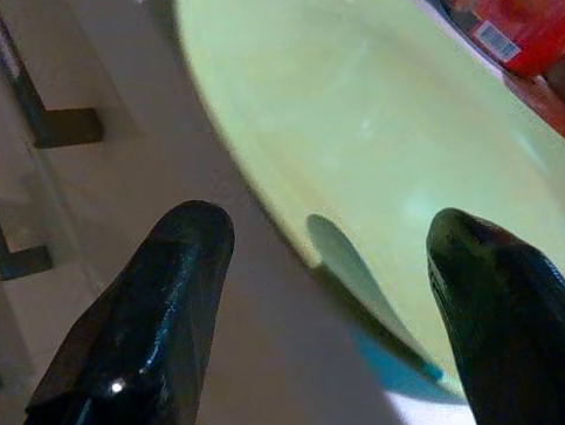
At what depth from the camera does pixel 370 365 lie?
0.114 meters

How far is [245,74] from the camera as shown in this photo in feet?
0.483

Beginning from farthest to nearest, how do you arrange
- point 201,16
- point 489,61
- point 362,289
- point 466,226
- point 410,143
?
point 489,61 → point 410,143 → point 201,16 → point 362,289 → point 466,226

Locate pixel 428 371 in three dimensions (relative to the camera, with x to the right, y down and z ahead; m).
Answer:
(0.035, 0.038, 0.116)

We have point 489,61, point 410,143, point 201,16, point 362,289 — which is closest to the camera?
point 362,289

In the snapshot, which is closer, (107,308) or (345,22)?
(107,308)

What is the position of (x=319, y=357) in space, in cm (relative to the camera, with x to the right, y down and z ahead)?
(1.0, 3.6, 12.2)

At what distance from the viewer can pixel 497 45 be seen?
0.336m

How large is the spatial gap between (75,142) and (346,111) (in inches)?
4.96

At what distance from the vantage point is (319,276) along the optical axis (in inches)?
4.39

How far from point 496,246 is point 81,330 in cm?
6.4

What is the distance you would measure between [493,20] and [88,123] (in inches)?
11.06

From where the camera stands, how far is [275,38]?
0.169 metres

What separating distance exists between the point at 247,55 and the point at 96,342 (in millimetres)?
115

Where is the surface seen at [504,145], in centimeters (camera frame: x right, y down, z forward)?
(11.1, -3.3, 23.4)

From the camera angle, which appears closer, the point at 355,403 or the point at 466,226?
the point at 466,226

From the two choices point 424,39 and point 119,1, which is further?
point 424,39

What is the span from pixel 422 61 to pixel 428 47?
12 mm

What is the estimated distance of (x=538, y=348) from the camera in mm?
63

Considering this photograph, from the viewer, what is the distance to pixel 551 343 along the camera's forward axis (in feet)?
0.205

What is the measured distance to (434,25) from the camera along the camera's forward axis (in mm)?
251

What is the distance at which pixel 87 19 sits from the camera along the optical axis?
0.598ft
